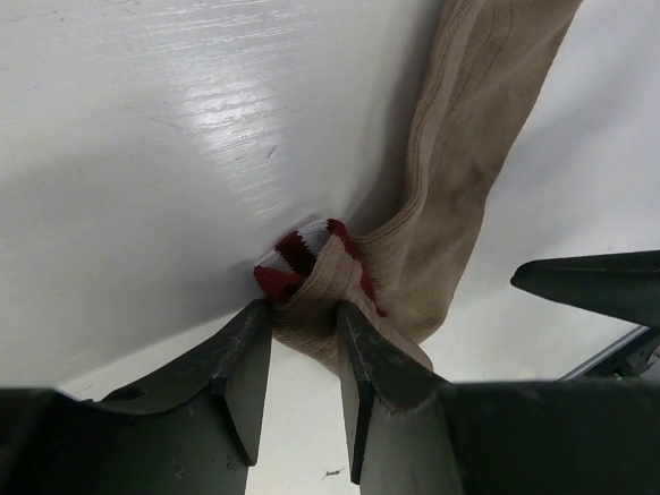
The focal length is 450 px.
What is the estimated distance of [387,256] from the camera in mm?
164

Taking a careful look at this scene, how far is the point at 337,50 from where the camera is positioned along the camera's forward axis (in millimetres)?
126

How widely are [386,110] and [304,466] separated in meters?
0.185

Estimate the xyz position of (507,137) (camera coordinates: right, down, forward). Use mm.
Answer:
(69, -42, 173)

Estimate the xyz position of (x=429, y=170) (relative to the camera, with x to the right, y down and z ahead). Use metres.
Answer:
(0.036, -0.028, 0.162)

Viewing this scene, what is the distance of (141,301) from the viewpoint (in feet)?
0.435

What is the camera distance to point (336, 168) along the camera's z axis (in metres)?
0.146

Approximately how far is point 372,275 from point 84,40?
116mm

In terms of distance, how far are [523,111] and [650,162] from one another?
0.477 feet

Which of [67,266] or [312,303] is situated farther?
[312,303]

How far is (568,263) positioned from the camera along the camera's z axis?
0.130m

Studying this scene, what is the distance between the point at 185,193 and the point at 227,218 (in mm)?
16

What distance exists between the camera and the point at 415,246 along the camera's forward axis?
179mm

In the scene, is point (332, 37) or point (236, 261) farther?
point (236, 261)

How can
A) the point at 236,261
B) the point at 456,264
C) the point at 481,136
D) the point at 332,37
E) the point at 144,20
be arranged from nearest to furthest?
the point at 144,20 < the point at 332,37 < the point at 236,261 < the point at 481,136 < the point at 456,264

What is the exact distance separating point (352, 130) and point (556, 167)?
122mm

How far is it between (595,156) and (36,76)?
0.237m

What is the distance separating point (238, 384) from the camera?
0.289ft

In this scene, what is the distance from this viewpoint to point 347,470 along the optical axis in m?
0.260

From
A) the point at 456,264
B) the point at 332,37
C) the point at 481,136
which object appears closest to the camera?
the point at 332,37

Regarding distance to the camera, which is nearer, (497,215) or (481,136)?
(481,136)

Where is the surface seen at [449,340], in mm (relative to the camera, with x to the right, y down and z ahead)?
(66, 51, 244)

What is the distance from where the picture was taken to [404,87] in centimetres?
14.4
